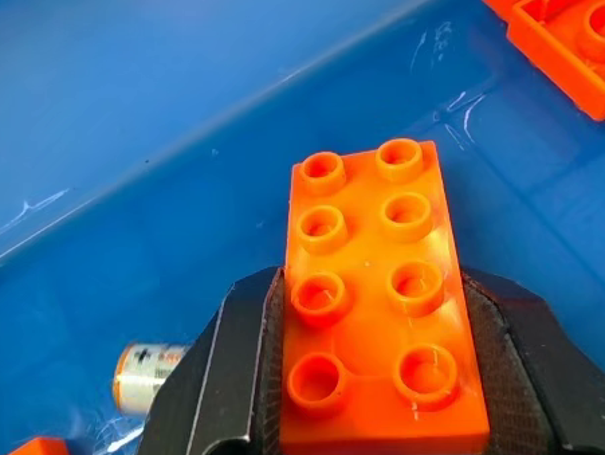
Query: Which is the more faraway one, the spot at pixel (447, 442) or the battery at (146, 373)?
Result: The battery at (146, 373), by depth.
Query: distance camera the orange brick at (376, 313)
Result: It's roughly 0.088 meters from the lens.
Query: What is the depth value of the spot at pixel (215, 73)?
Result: 0.128 meters, roughly.
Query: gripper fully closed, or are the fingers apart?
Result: The fingers are apart, closed around an orange brick.
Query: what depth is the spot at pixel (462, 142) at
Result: I'd say 0.122 meters.
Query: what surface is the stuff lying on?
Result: It's lying on a shiny blue surface that looks like the inside of a plastic bin.
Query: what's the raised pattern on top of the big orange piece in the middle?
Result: two rows of hollow round studs
